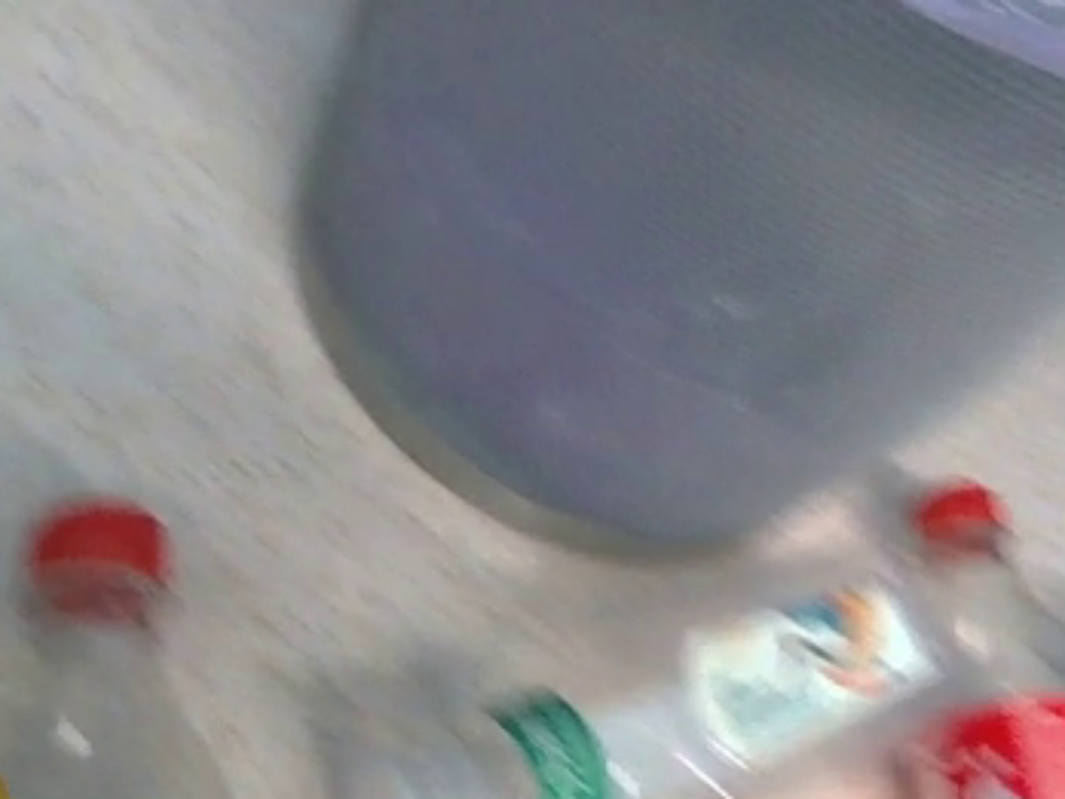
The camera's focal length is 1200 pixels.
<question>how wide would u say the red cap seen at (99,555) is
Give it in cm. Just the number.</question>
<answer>2.8</answer>
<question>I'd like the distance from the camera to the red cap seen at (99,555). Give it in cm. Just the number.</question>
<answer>25.0</answer>
